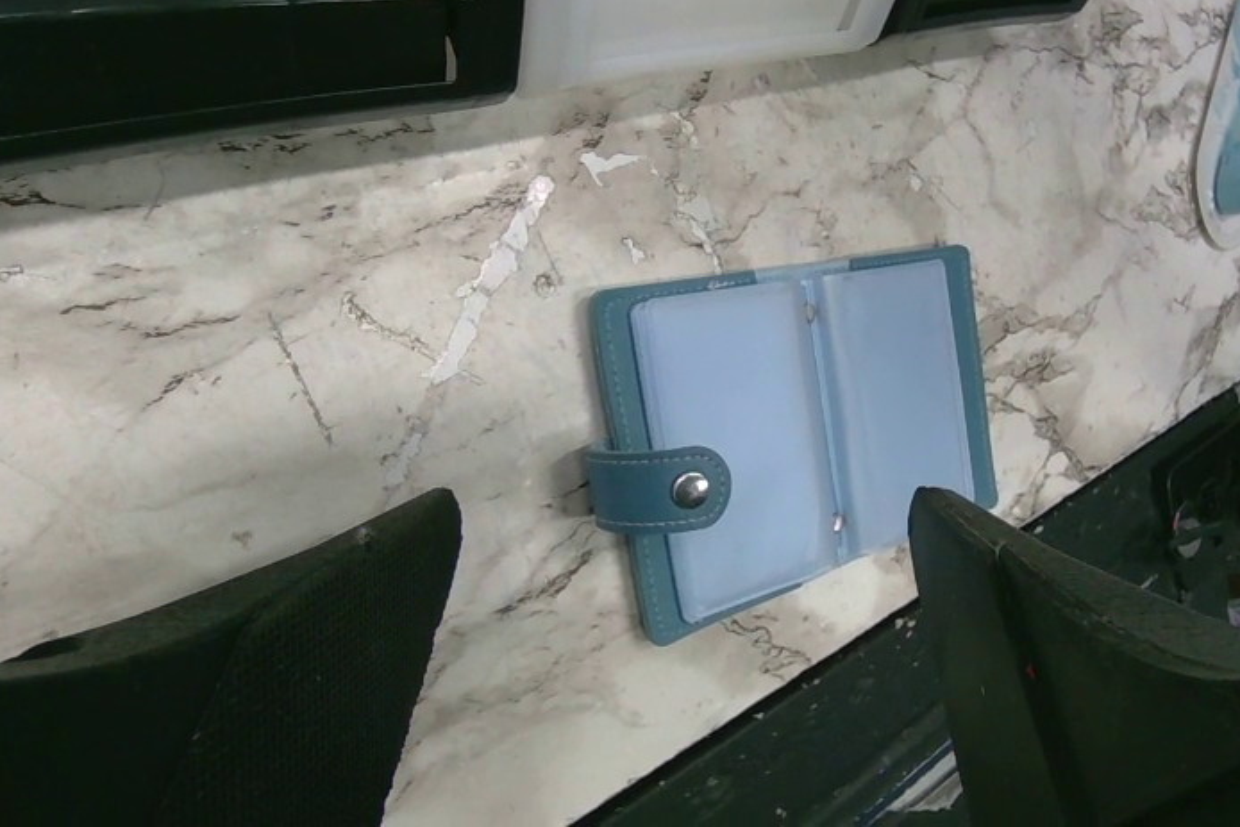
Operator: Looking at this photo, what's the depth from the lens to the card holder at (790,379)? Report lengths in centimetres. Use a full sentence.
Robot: The range from the camera to the card holder at (790,379) is 24.3 cm.
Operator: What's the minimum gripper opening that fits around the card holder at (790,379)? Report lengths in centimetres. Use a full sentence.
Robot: The real width of the card holder at (790,379) is roughly 10.0 cm.
